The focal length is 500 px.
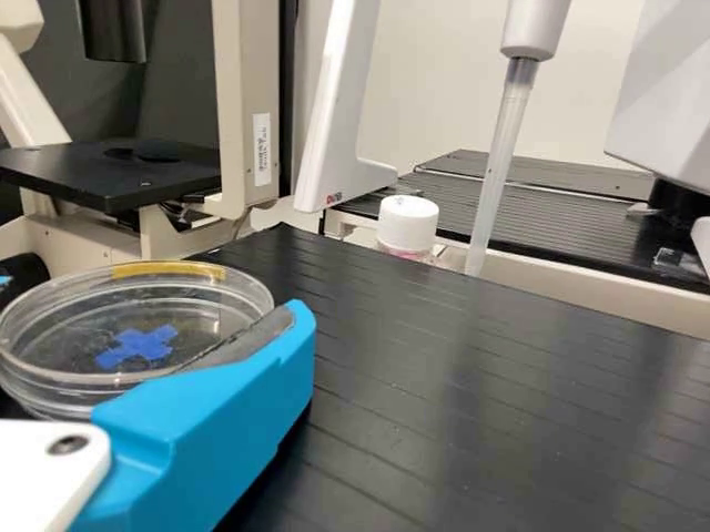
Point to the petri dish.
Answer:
(128, 347)

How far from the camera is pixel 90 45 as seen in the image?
39.1 cm
